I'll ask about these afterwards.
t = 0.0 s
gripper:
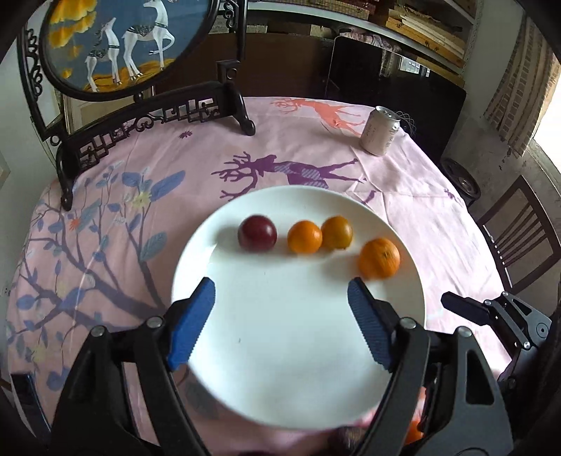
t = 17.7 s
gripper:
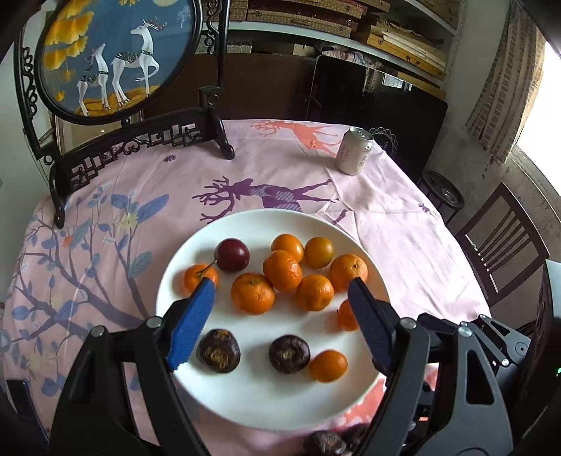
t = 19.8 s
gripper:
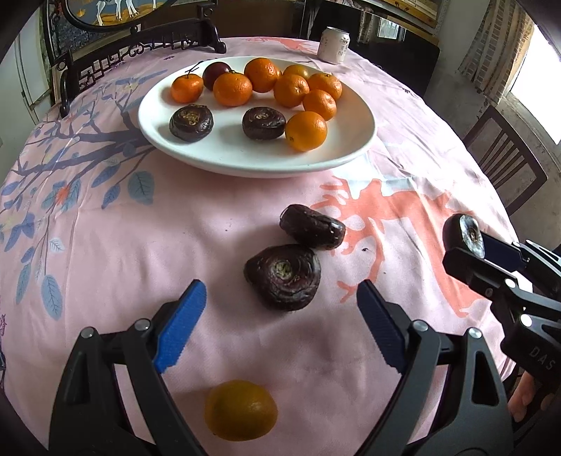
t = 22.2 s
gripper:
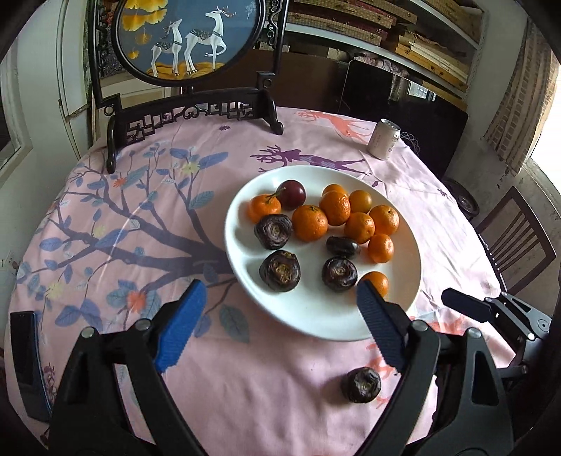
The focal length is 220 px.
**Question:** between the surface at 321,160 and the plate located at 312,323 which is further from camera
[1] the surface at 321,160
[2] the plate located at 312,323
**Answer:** 1

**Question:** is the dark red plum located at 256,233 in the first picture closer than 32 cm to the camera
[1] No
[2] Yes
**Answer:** 2

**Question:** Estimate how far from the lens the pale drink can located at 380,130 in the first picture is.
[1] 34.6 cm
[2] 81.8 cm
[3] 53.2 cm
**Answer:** 1

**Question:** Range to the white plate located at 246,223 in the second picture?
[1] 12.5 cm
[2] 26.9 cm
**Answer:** 2

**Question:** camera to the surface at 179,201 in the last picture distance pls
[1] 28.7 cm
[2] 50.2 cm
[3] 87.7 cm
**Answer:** 1

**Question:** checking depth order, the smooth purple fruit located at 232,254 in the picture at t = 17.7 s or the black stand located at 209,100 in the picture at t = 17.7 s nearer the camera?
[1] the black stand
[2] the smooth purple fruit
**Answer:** 2

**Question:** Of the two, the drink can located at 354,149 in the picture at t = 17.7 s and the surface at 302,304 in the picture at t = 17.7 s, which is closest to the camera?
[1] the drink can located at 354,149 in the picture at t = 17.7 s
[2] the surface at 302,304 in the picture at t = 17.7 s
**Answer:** 2

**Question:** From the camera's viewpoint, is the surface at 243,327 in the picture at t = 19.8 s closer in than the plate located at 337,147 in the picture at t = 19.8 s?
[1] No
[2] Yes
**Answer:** 2

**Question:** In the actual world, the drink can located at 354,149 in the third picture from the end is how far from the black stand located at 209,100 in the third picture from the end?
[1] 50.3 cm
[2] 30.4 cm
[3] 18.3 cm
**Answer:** 2

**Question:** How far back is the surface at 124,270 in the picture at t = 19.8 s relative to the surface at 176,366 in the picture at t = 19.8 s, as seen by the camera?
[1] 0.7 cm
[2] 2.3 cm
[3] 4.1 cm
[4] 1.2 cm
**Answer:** 2

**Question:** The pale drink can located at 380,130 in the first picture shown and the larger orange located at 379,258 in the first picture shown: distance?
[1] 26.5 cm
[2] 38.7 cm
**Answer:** 1

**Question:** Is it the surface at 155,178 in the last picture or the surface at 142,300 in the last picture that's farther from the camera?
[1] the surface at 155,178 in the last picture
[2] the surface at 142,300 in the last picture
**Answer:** 1

